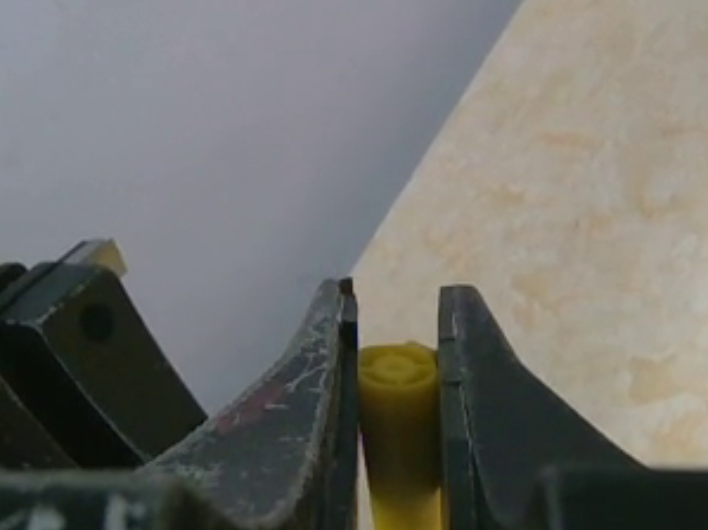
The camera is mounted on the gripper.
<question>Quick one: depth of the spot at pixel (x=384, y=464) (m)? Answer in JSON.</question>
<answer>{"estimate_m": 0.129}</answer>
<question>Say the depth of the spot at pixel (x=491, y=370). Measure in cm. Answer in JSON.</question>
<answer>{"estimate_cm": 11.0}</answer>
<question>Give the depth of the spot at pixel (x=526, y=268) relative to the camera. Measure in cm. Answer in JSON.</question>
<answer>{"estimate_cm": 59.0}</answer>
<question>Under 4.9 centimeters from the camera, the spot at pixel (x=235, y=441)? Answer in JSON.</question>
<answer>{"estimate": false}</answer>
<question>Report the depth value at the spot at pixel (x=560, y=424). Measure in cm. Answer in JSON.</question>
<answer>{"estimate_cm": 9.3}</answer>
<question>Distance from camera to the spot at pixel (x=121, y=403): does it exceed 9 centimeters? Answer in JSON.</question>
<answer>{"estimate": true}</answer>
